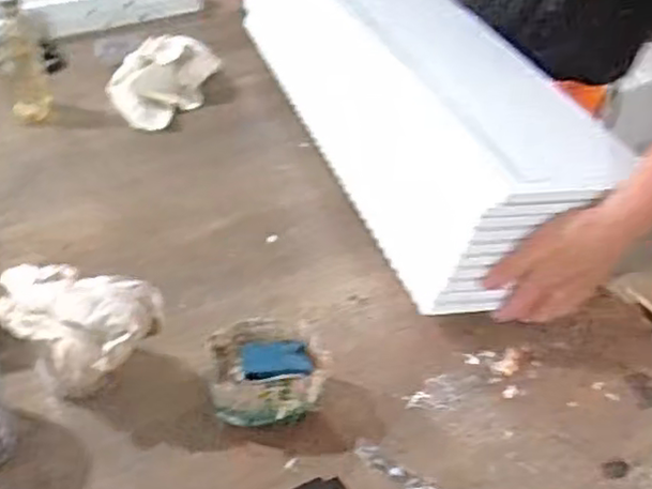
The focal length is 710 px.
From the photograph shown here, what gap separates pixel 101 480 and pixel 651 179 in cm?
54.7

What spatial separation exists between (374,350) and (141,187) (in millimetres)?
406

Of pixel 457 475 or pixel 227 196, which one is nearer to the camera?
pixel 457 475

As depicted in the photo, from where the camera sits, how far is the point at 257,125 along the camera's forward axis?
40.97 inches

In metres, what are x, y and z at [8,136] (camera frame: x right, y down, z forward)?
(-0.449, -0.152, 0.974)

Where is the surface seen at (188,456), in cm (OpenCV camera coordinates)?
(-12.0, 18.6, 59.5)

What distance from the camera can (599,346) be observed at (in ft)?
2.530

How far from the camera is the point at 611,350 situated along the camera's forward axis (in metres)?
0.766

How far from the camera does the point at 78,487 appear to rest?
564 mm

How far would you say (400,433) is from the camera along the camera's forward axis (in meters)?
0.653

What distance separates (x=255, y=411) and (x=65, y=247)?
13.93 inches

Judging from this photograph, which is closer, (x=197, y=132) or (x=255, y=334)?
(x=255, y=334)

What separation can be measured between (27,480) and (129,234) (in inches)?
14.15

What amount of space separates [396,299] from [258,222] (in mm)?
203

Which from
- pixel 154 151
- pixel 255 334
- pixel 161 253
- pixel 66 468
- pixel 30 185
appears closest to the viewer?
pixel 66 468

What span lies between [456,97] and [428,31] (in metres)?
0.124

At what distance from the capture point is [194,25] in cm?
125.7

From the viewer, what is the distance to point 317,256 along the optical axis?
83.8cm

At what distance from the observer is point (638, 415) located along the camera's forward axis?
0.699m

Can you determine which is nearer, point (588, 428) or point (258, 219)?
point (588, 428)

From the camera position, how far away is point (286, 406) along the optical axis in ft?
1.994

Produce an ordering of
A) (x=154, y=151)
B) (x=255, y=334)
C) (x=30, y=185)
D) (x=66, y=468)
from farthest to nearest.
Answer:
(x=154, y=151)
(x=30, y=185)
(x=255, y=334)
(x=66, y=468)

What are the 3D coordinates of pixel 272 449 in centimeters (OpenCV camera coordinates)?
(-4.8, 18.2, 60.8)
